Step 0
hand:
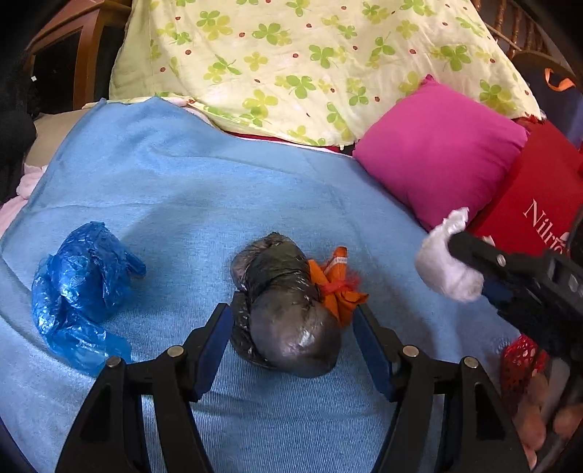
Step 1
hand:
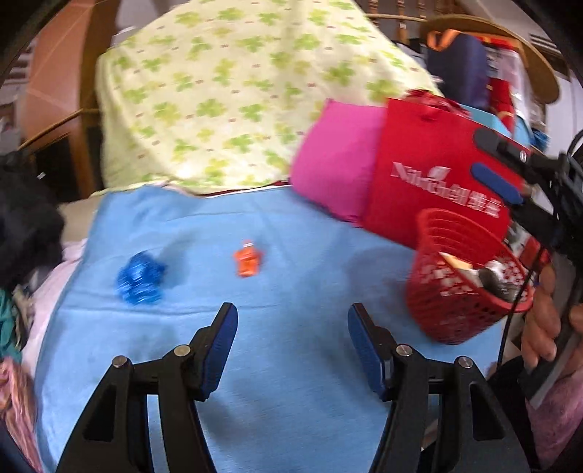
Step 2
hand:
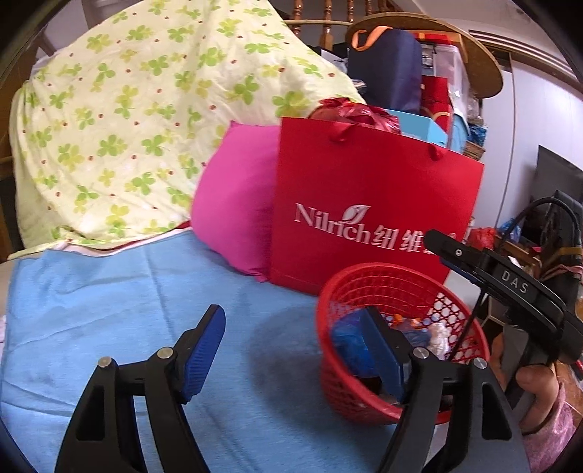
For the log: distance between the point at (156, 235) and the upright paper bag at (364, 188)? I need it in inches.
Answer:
Just about 26.2 inches.
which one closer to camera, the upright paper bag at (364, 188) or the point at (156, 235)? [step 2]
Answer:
That's the upright paper bag at (364, 188).
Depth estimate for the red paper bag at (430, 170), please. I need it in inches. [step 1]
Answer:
The camera is 13.9 inches from the red paper bag at (430, 170).
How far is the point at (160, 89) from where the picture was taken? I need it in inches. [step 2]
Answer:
24.2 inches or so.
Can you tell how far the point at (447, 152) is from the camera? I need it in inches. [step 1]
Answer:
It's roughly 12.2 inches from the lens.
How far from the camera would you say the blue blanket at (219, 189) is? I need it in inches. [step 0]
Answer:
Looks like 10.9 inches.
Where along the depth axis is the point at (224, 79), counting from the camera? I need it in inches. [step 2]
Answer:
21.6 inches.
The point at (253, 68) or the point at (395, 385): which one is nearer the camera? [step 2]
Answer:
That would be the point at (395, 385).
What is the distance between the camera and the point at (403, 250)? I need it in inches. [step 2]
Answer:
Its depth is about 12.5 inches.
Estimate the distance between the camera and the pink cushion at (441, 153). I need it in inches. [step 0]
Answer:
The pink cushion at (441, 153) sits about 12.3 inches away.
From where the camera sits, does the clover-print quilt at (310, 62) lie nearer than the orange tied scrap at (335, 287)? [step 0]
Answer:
No.
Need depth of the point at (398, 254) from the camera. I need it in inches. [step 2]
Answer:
The depth is 12.7 inches.
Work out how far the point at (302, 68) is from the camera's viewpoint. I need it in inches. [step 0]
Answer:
It's about 21.9 inches away.
